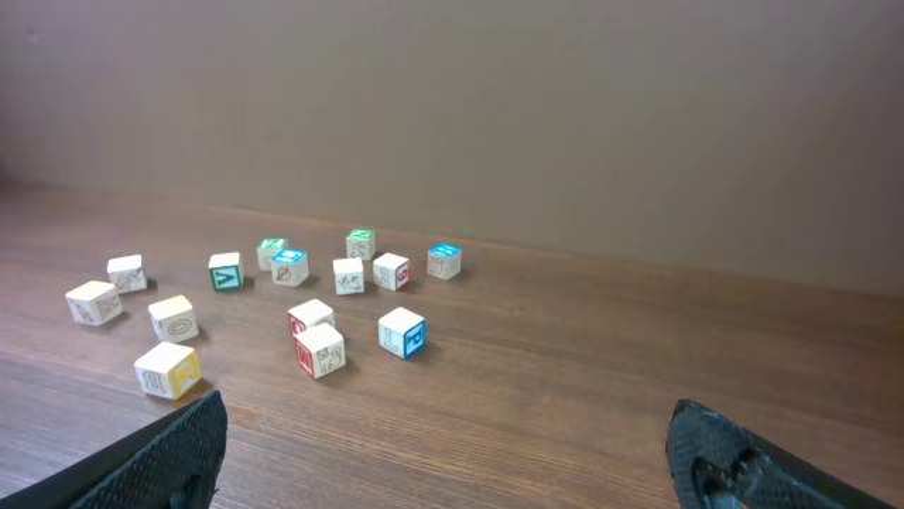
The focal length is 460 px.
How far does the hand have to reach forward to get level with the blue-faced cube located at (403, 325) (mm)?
263 mm
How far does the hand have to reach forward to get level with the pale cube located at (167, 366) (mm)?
199 mm
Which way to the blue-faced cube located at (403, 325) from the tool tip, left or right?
left
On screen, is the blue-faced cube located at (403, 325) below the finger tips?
no
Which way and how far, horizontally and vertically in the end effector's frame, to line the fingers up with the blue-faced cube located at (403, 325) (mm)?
left: 40 mm / down: 151 mm
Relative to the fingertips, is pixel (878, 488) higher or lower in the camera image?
lower
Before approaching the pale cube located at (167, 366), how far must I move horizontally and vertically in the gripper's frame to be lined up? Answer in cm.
left: 21.0 cm / down: 14.6 cm
